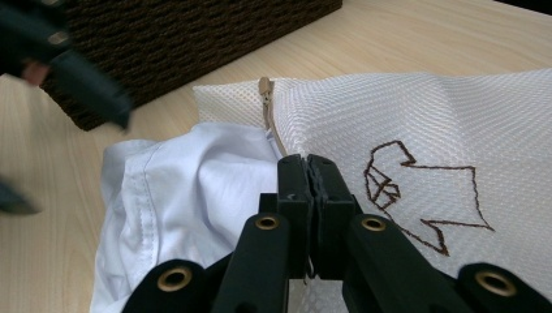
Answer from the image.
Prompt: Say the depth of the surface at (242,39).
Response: approx. 34.4 cm

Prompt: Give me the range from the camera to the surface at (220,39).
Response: approx. 32.9 cm

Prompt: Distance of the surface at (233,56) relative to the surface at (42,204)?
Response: approx. 25.2 cm

